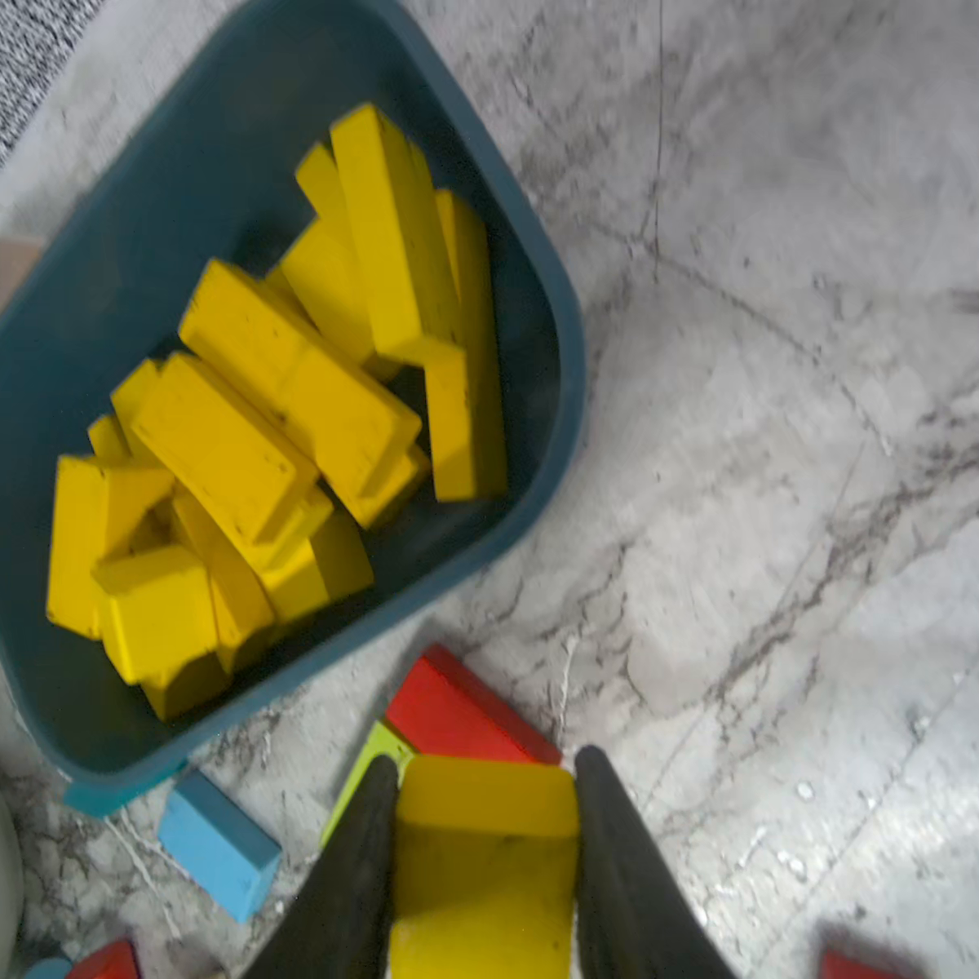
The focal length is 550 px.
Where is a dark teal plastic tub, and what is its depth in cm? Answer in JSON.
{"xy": [194, 195], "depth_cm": 19.0}
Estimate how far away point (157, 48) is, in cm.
26.1
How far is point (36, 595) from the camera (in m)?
0.223
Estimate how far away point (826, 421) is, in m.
0.164
